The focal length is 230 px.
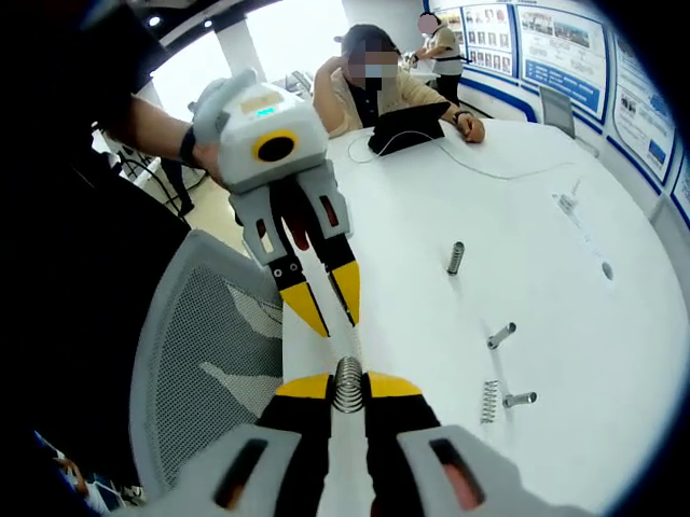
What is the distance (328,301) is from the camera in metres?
0.308

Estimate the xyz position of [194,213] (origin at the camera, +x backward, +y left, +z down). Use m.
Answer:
(-2.145, 1.794, -0.624)

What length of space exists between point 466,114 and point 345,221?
62.3 centimetres

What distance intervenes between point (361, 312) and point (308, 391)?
8.31 inches

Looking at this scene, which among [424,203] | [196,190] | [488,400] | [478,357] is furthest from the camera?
[196,190]

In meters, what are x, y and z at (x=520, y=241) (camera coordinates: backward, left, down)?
(-0.295, -0.281, -0.042)

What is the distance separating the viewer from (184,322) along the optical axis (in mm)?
215

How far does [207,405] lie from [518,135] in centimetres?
101.4

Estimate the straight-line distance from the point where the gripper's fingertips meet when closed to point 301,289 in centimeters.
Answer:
6.8

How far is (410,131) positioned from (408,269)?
41.0 centimetres

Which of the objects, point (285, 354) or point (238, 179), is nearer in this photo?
point (238, 179)

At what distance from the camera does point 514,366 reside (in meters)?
0.200

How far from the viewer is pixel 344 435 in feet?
0.663

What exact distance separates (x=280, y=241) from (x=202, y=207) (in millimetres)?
2704

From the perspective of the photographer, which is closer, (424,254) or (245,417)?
(245,417)

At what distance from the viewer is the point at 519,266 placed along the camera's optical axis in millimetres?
273

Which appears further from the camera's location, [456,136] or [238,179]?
[456,136]

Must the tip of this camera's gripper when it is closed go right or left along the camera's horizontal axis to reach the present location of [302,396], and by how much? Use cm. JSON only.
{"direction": "left", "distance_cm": 2.2}

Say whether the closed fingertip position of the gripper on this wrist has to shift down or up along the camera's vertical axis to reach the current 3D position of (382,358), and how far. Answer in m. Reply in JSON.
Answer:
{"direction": "down", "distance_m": 0.044}

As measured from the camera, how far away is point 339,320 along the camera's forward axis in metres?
0.289

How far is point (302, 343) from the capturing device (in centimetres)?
27.9

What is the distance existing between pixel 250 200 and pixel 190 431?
266mm

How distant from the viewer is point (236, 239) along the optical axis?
5.392 ft

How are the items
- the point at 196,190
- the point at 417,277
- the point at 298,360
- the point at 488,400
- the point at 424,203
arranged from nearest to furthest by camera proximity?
the point at 488,400
the point at 298,360
the point at 417,277
the point at 424,203
the point at 196,190

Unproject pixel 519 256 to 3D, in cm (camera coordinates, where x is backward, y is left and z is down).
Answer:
(-28.1, -26.4, -1.7)

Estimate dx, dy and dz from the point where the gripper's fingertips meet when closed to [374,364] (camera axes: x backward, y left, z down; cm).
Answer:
(-12.0, -2.5, 5.1)

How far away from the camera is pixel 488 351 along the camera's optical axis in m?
0.222
